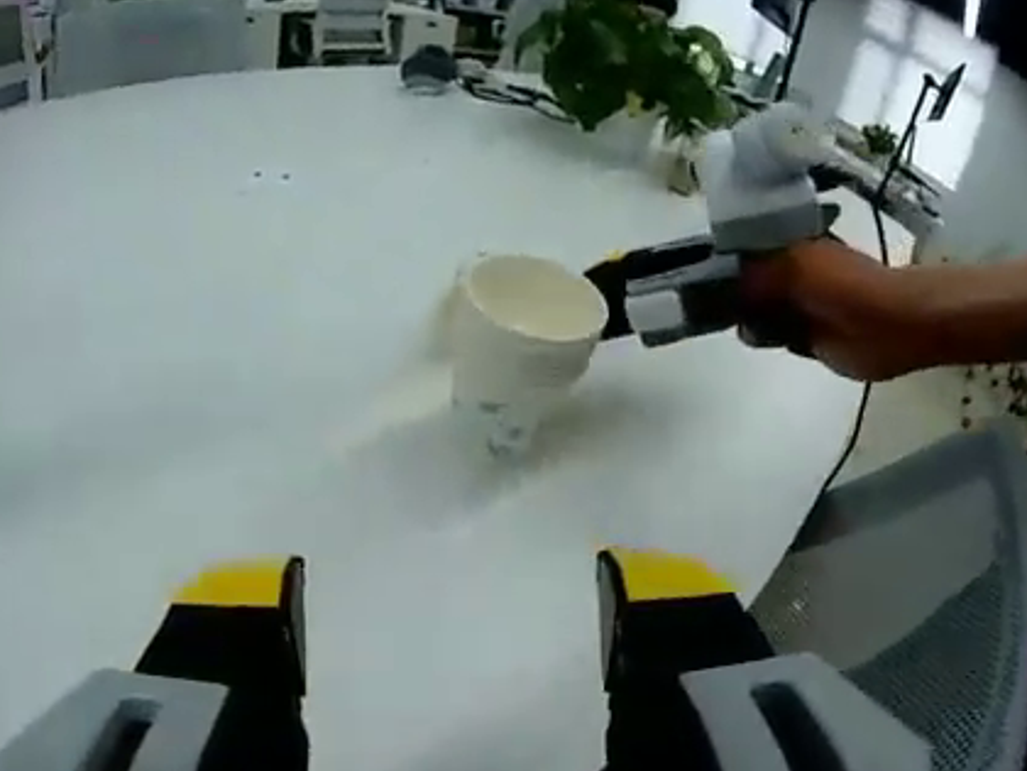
**Pulling a blind down over this picture from the top, which disappears first: the cup or the potted plant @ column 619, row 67?**
the potted plant

**To drag a selection box from the center of the cup to the center of the potted plant in top-origin pixel coordinates, would the y displacement be negative or positive?**
negative

